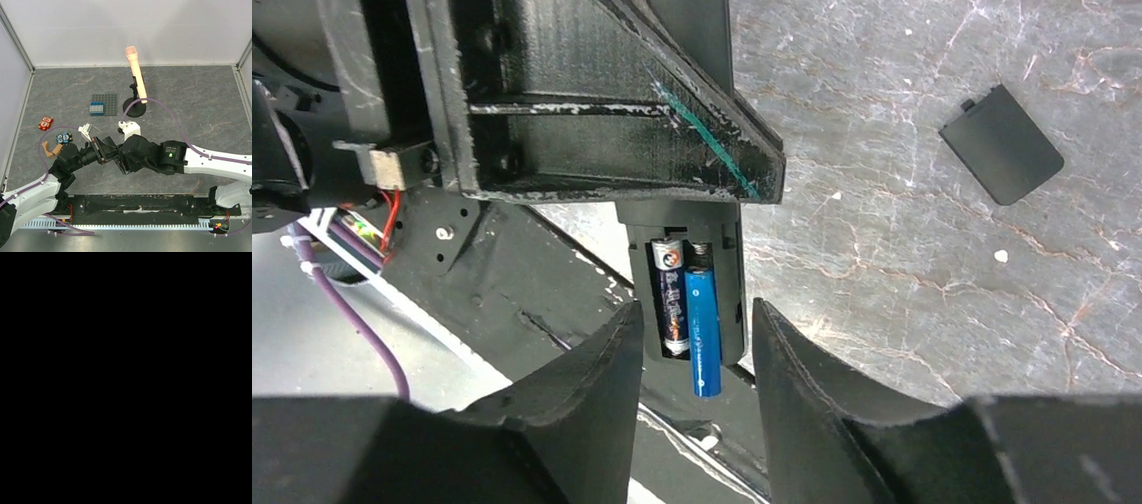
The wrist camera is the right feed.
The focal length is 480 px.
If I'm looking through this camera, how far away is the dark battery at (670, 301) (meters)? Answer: Roughly 0.16 m.
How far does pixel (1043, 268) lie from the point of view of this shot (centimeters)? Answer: Looks like 27 cm.
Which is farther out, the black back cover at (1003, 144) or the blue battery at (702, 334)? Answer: I think the black back cover.
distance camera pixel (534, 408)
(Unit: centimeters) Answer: Somewhere near 7 cm.
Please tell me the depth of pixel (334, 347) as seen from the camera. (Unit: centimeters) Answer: 39 cm from the camera.
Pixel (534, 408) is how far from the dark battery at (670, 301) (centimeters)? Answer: 9 cm
